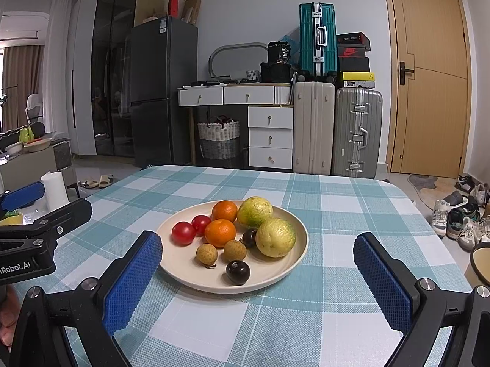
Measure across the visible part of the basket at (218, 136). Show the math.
Real span ≈ 34.2 cm
Opposite edges: (200, 138), (238, 137)
Apparent span = √((238 - 200)² + (138 - 137)²) = 38 px
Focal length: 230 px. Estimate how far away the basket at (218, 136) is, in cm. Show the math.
Depth = focal length × real span / apparent span = 230 × 34.2 / 38 = 207.0 cm
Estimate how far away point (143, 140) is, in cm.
217.3
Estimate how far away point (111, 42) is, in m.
2.080
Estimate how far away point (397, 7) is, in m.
1.673
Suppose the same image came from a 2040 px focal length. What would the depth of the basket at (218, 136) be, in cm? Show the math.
Depth = focal length × real span / apparent span = 2040 × 34.2 / 38 = 1836.0 cm
